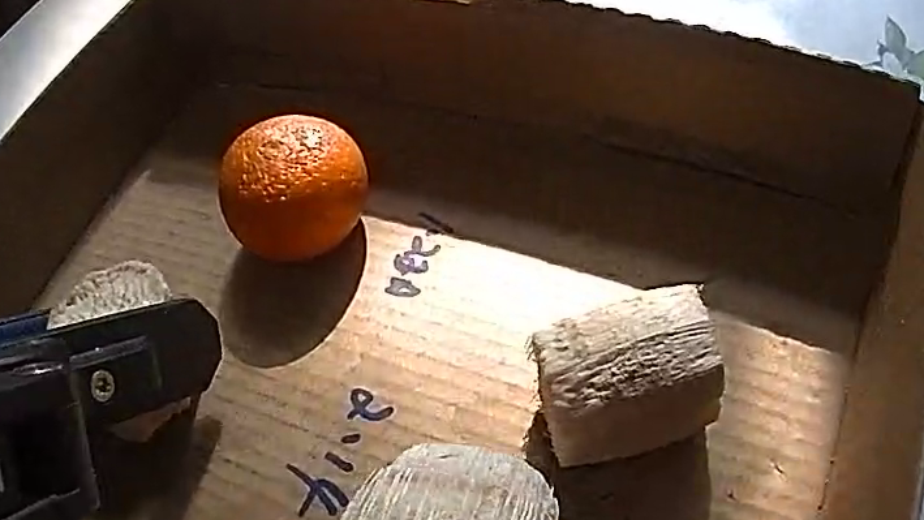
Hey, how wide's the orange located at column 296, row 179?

32 mm

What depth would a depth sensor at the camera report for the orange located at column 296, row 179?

162 mm

